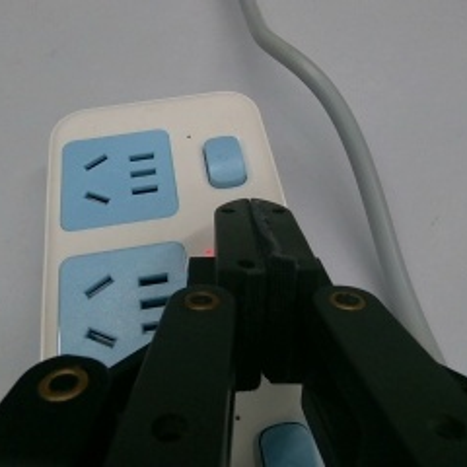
### Any idea how wide the blue switch is? A rough figure will do.
11 millimetres.

### What is the distance between the camera and the strip?
A) 212 millimetres B) 141 millimetres
B

### Depth estimate for the blue switch, please.
A) 129 millimetres B) 182 millimetres
A

